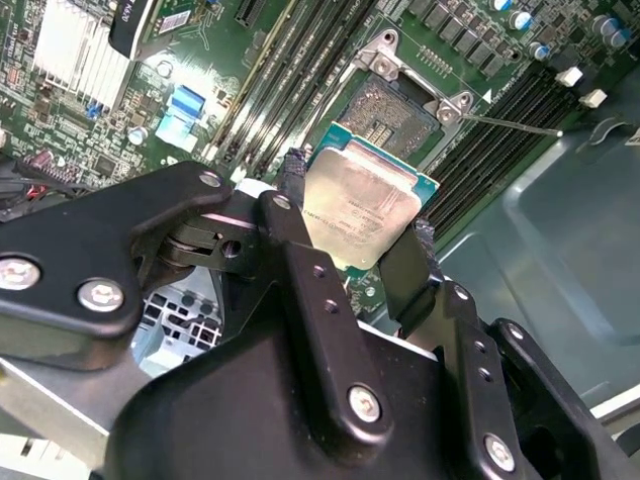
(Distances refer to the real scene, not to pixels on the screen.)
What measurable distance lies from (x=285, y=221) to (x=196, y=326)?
251mm

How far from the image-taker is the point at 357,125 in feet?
0.772

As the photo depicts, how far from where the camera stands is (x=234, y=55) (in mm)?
217

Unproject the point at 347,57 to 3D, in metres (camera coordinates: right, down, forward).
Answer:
(0.015, -0.098, 0.215)

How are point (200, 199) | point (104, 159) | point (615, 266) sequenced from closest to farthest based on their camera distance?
point (200, 199)
point (615, 266)
point (104, 159)

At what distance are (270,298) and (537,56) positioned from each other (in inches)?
7.91

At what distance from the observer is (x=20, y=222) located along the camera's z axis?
0.065m

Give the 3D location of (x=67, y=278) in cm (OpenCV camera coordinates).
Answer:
(-3.8, 0.6, 6.0)

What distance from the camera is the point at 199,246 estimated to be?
0.101 meters

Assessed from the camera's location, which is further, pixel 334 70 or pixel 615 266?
pixel 334 70

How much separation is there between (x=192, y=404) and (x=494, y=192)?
0.248 m

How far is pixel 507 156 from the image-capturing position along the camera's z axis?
24.4 centimetres

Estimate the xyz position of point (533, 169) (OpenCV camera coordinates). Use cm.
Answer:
(13.3, -4.4, 24.9)

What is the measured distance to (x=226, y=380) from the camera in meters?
0.061

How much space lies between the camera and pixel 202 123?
23.9cm

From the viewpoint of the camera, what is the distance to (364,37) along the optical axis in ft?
0.688

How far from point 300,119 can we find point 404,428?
195 millimetres

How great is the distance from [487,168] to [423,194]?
0.124 metres

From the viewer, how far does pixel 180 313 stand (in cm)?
32.5

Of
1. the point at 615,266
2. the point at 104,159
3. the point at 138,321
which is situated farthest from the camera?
the point at 104,159

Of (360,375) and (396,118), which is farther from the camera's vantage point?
(396,118)

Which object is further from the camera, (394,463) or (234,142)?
(234,142)

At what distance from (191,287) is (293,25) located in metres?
0.218
